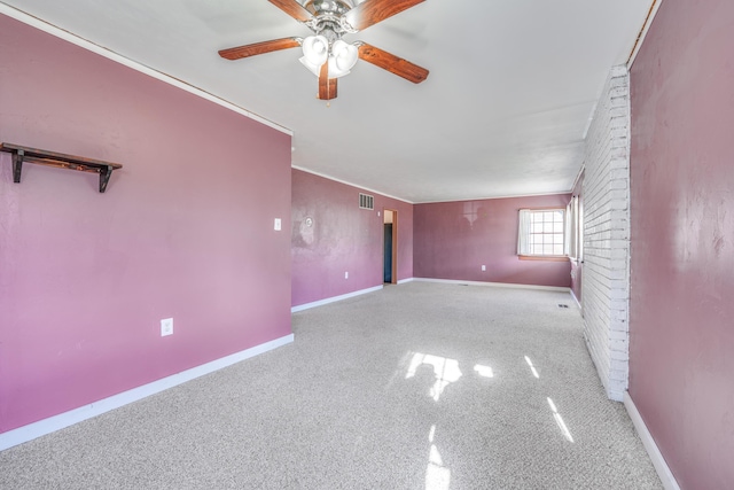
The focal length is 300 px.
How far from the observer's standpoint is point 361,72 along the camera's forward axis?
2010 millimetres

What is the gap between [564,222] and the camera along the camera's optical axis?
21.2ft

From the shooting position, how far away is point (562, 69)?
198 cm

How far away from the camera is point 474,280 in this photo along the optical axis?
24.8ft

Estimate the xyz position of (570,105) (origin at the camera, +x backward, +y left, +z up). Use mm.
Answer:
(-2480, -1702, 1170)

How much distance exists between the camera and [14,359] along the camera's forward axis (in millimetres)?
1552

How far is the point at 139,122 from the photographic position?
2.02 m

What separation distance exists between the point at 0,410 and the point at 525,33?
3411 millimetres

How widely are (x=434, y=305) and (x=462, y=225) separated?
3.33 meters

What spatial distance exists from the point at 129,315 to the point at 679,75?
3203 millimetres

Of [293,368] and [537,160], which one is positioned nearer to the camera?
[293,368]

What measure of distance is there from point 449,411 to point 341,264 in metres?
3.93

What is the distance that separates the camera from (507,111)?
2602 mm

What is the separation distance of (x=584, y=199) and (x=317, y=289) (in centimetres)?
394

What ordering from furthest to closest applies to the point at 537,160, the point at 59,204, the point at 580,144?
the point at 537,160, the point at 580,144, the point at 59,204

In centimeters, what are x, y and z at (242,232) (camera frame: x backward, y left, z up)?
(-268, 112, 11)

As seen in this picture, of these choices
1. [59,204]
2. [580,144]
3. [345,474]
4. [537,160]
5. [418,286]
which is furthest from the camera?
[418,286]

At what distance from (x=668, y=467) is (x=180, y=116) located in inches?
136

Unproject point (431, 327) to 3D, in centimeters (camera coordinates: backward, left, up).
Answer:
(-374, -82, -104)

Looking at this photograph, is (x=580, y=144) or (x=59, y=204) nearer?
(x=59, y=204)

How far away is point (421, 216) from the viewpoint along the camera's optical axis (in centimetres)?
824

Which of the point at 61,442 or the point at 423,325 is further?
the point at 423,325

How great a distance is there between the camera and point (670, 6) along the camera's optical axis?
1.33m
